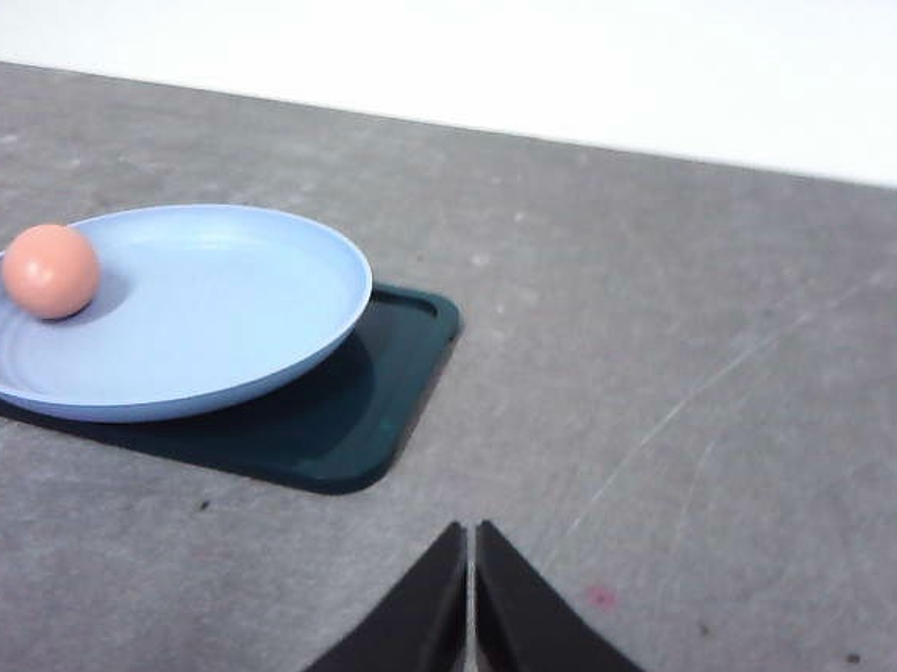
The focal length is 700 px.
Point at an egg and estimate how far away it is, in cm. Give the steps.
Pixel: (50, 269)
Edges: (18, 304), (84, 238)
Span in the image = √((84 − 18)² + (304 − 238)²) = 93 px
Real span ≈ 4.6 cm
Distance = focal length × real span ÷ span in the image = 700 × 4.6 ÷ 93 = 34.6 cm
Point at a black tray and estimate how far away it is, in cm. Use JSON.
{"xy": [327, 433], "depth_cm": 32.0}
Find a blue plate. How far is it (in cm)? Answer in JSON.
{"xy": [224, 300], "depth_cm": 39.3}
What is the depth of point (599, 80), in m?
0.672
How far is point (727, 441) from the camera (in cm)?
34.8
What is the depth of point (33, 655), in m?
0.228
